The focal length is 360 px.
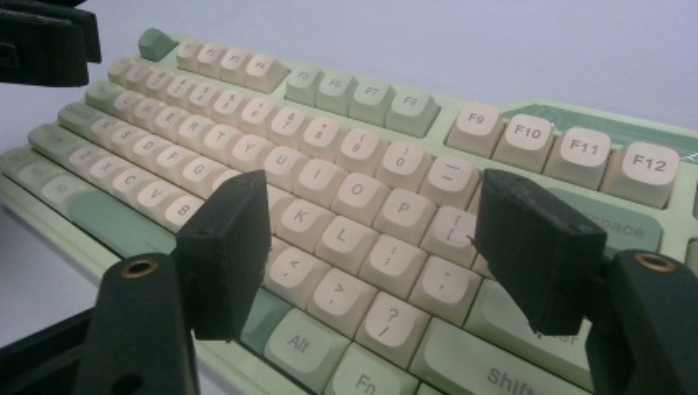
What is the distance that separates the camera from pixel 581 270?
0.067 metres

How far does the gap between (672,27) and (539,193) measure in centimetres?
22.1

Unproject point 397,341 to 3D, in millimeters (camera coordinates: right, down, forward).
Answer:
(14, 41, 101)

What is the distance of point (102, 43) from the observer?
31.7cm

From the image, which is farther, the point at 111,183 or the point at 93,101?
the point at 93,101

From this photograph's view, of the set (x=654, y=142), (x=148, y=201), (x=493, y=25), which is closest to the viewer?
(x=654, y=142)

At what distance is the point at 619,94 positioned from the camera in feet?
0.610

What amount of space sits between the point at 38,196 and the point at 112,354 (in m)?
0.173

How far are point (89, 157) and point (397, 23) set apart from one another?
0.214m

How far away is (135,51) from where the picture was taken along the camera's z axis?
0.977 ft

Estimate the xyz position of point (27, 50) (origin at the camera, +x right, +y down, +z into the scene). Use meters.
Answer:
(-0.120, -0.055, 0.133)

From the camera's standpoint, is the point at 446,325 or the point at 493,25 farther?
the point at 493,25

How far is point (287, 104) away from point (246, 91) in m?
0.028

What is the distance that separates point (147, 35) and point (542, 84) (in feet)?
0.790

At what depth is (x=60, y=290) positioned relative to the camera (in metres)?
0.165

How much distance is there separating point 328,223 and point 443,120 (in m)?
0.067

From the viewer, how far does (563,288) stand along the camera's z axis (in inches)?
2.70

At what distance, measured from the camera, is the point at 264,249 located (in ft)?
0.289

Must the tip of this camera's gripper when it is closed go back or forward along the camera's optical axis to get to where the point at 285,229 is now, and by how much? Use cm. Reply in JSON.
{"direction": "forward", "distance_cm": 1.9}

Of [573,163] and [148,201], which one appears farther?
[148,201]

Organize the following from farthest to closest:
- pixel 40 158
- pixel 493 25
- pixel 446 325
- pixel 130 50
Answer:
pixel 130 50, pixel 493 25, pixel 40 158, pixel 446 325

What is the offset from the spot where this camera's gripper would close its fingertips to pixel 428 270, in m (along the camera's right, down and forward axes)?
(0.016, 0.017, 0.000)

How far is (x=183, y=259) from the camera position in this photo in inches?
2.49

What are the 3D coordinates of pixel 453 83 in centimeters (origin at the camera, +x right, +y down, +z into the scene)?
(6.2, -6.8, 21.2)

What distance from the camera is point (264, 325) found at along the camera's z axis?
0.113m

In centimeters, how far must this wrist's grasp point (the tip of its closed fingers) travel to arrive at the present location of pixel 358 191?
2.4

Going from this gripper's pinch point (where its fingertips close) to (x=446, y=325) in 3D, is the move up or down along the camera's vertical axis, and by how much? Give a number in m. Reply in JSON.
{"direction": "down", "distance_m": 0.031}
